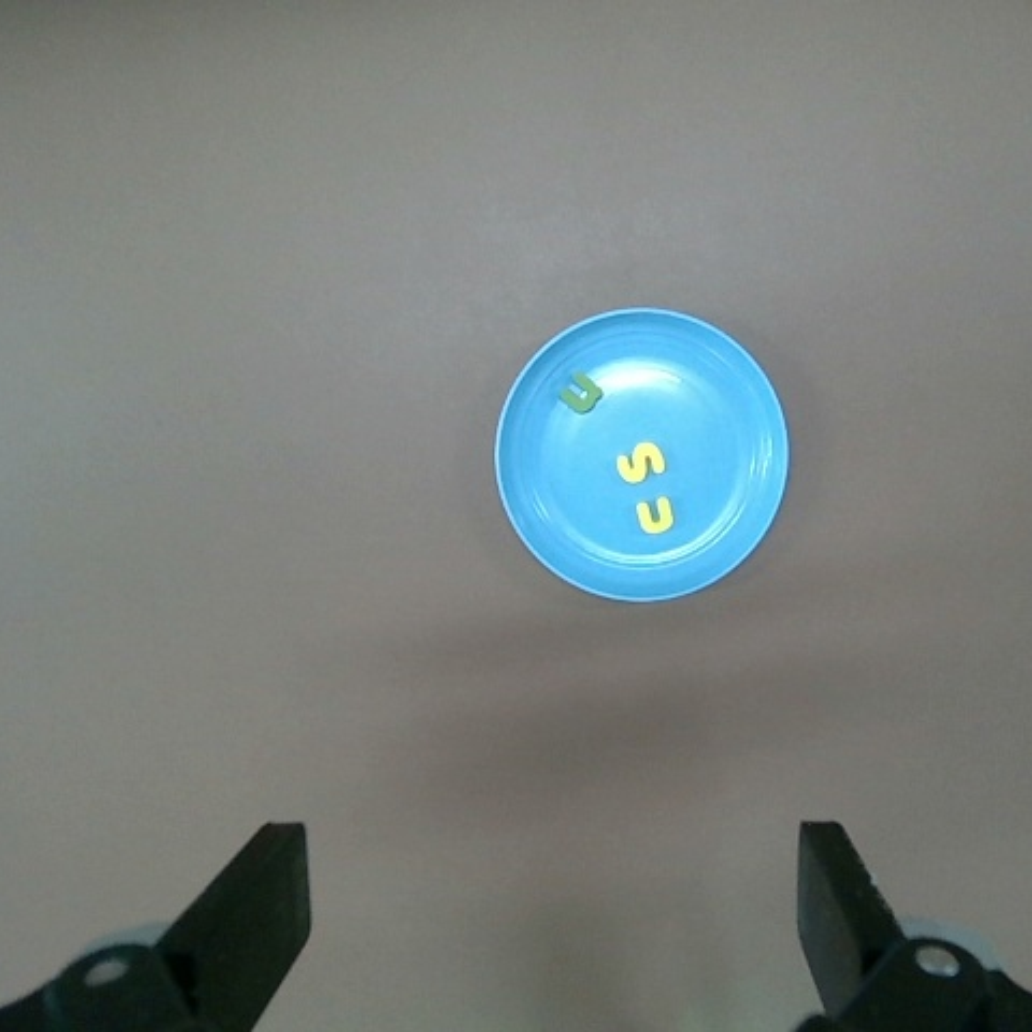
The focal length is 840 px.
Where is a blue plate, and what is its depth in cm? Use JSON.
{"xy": [641, 435], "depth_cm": 57.7}
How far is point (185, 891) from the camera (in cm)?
63.2
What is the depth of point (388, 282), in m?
0.57
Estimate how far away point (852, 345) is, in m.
0.57
